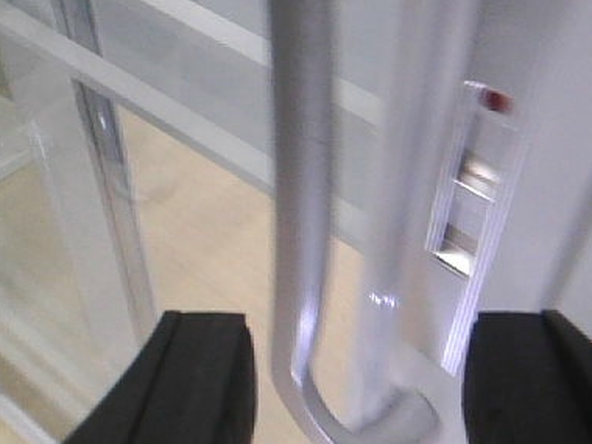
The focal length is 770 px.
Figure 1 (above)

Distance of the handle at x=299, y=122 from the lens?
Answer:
About 22.2 cm from the camera.
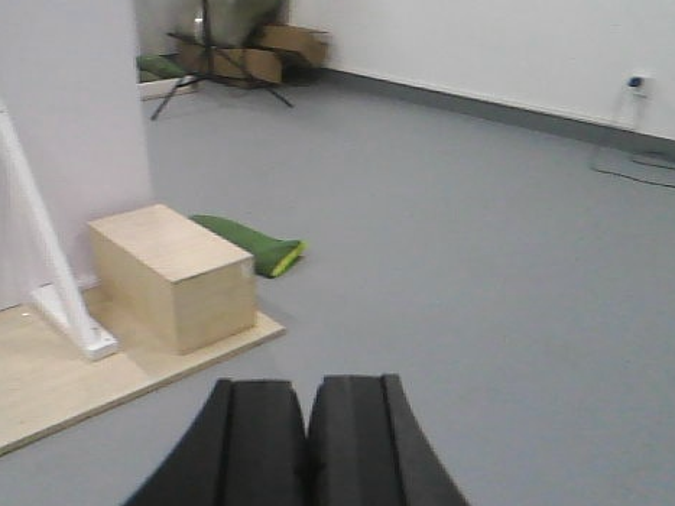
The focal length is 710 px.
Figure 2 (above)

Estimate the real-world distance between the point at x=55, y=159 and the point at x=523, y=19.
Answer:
I get 268.4 cm.
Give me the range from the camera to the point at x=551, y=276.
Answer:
225.1 cm, roughly.
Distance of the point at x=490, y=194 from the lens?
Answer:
293.0 cm from the camera.
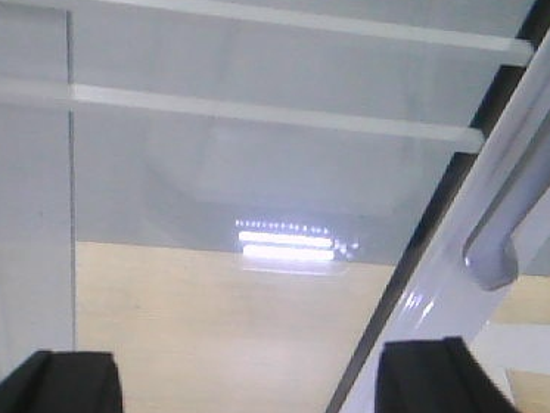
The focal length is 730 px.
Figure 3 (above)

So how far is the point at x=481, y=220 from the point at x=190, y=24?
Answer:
Straight line: 24.4 cm.
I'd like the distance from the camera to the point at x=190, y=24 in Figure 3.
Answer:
About 40.4 cm.
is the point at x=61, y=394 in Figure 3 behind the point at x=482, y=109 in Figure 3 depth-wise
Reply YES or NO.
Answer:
NO
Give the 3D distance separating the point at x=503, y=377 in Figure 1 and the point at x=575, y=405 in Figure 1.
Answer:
It comes to 1.6 cm.
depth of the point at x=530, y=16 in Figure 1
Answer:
Close to 22.4 cm.
